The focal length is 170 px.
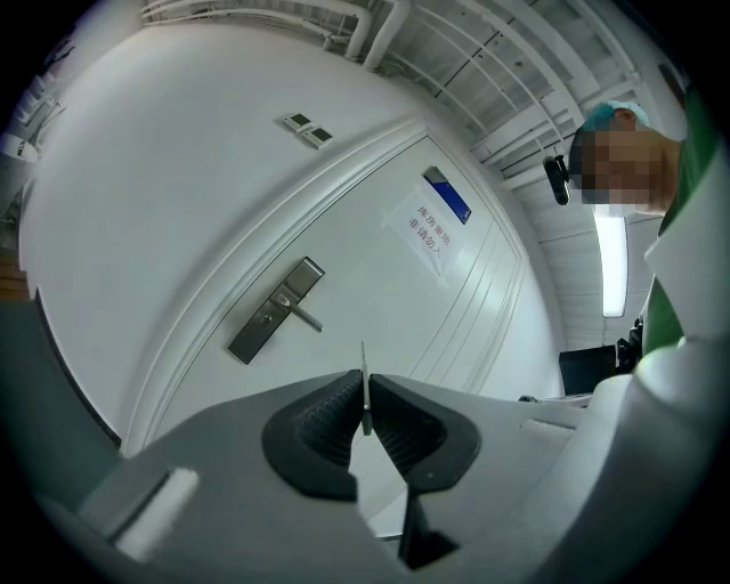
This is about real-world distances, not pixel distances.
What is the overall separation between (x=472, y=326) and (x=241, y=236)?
63.5 centimetres

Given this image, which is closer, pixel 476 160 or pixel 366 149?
pixel 366 149

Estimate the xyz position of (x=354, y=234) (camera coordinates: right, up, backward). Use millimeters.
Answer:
(-20, 119, -365)

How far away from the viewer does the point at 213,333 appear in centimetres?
27.1

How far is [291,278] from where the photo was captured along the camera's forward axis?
31.9 cm

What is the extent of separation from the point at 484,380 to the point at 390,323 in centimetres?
42.6

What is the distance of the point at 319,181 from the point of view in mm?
349

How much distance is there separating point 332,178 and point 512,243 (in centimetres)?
71.7

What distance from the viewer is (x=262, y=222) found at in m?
0.314

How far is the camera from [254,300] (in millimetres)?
300

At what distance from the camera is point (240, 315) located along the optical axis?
0.289m

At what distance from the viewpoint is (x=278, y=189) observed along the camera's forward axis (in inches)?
12.84

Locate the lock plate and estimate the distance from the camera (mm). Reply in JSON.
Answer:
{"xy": [277, 308], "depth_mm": 308}

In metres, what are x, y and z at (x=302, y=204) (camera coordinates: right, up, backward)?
(-0.128, 0.180, -0.336)

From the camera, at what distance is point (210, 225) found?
0.282 meters

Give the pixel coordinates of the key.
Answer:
(364, 356)

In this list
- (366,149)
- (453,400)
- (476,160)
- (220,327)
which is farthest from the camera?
(476,160)

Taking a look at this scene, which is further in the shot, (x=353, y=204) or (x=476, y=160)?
(x=476, y=160)

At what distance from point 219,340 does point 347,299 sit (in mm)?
273
